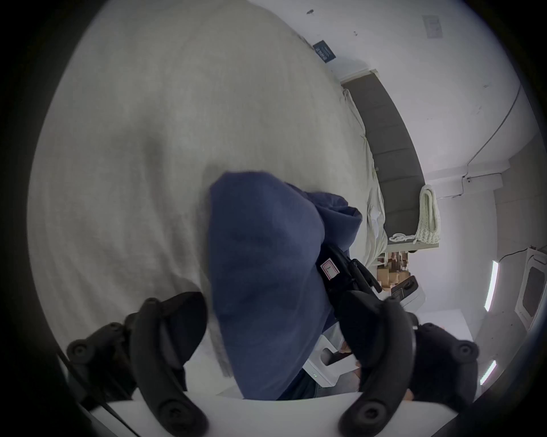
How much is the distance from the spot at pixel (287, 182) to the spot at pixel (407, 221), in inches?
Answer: 30.5
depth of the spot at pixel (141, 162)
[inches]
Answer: 3.0
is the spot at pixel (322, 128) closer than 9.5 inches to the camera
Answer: No
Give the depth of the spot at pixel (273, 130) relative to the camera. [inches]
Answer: 7.1
